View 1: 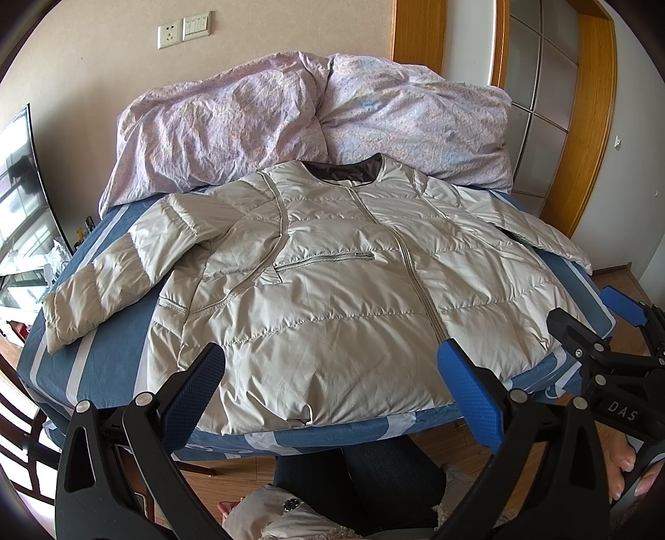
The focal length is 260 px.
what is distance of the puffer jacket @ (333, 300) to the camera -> 9.6 inches
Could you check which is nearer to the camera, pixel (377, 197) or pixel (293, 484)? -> Pixel (293, 484)
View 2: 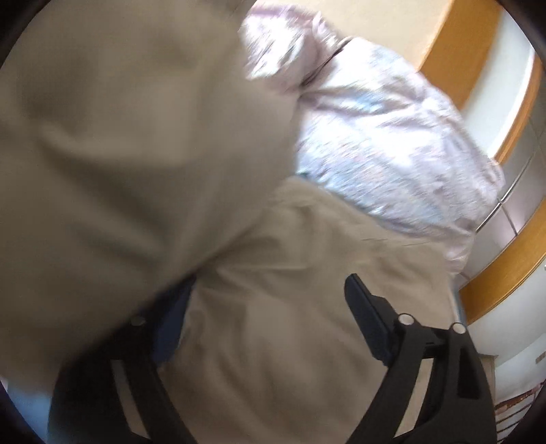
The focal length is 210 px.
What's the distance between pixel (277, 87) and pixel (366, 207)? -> 10.9 inches
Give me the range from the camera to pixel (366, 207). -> 14.3 inches
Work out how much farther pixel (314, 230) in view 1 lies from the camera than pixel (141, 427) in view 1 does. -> 11.3 inches
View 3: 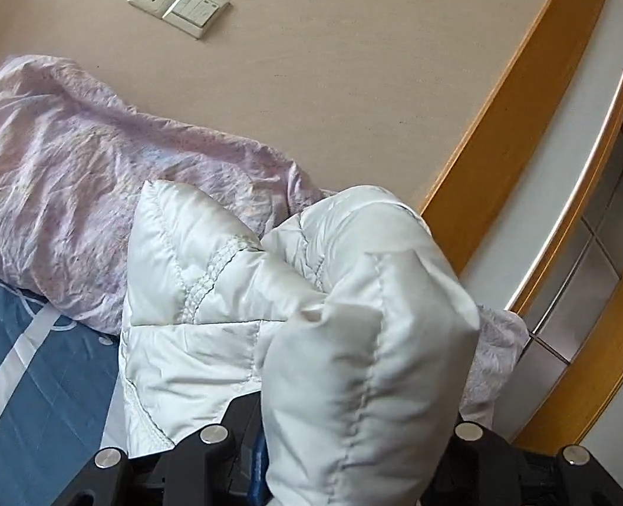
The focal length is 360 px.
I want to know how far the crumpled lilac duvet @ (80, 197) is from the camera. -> 15.3 inches
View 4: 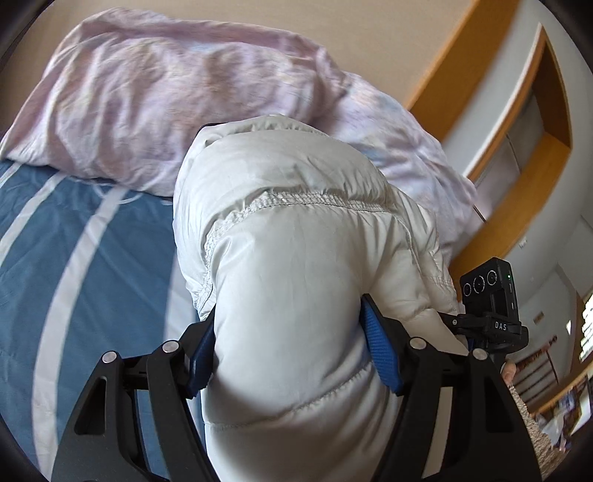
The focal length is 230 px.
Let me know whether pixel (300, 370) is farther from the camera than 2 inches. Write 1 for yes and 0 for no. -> 1
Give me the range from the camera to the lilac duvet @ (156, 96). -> 8.7 inches
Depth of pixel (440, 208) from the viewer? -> 18.0 inches
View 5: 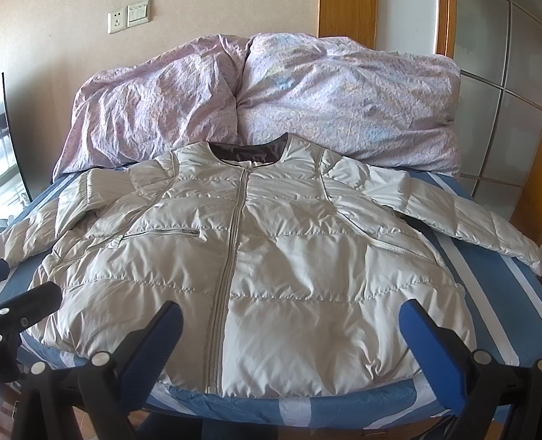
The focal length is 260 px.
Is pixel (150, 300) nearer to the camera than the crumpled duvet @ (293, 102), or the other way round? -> Pixel (150, 300)
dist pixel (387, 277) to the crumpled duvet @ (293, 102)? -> 19.2 inches
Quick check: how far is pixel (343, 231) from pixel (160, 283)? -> 9.1 inches
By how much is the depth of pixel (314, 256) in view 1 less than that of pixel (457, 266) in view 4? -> 41.0 inches
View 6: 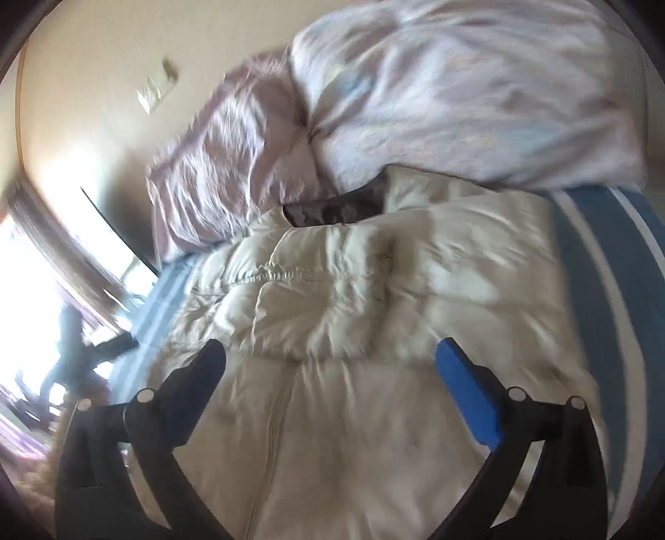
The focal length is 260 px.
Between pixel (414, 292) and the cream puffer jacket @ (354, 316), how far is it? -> 2.3 inches
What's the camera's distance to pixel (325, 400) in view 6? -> 7.5 inches
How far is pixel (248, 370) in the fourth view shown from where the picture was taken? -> 3.3 inches
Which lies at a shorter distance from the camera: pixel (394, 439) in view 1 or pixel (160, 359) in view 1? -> Pixel (160, 359) in view 1
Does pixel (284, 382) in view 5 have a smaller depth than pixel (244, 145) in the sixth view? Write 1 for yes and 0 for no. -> 1
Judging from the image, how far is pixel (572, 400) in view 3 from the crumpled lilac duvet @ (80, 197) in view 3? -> 72.8 inches
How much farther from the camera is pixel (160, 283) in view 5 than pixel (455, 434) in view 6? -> 4.6 inches
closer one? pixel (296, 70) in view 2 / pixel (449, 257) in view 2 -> Pixel (296, 70) in view 2
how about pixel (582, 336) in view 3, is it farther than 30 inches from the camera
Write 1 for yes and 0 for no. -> 1
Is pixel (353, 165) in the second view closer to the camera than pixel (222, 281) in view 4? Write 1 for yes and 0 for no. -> 0
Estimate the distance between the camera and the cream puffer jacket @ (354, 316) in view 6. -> 8.8 inches
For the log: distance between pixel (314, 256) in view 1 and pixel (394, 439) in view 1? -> 13.4 inches
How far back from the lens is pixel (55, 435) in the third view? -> 9.4 inches
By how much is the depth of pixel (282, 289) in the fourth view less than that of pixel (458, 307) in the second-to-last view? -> 4.0 inches
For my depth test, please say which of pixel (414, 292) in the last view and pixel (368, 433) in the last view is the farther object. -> Pixel (414, 292) in the last view
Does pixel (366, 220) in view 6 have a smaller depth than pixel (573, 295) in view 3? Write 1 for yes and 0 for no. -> 1
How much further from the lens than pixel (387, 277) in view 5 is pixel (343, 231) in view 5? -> 3.2 inches
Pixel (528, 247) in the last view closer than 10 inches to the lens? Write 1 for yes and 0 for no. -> 1
